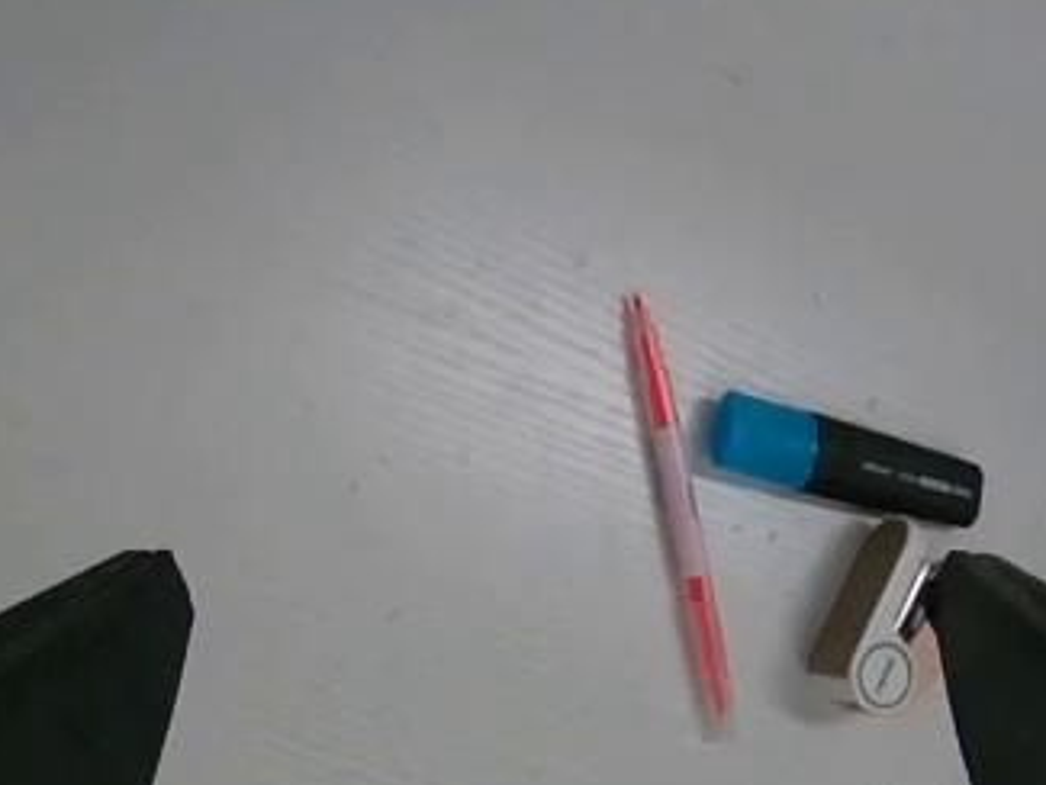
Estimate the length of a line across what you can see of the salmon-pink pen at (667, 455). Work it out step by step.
True span ~ 14.5 cm
Edge pixels: (634, 294), (725, 735)
Span in the image = sqrt((725 - 634)**2 + (735 - 294)**2) = 450 px
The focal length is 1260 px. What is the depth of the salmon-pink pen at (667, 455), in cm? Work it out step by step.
Distance from the camera = focal length * true span / span in the image = 1260 * 14.5 / 450 = 40.6 cm
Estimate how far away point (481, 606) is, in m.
0.379
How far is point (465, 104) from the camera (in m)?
0.393
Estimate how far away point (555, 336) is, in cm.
39.7
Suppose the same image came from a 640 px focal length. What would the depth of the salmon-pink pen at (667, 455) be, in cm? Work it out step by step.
Distance from the camera = focal length * true span / span in the image = 640 * 14.5 / 450 = 20.6 cm
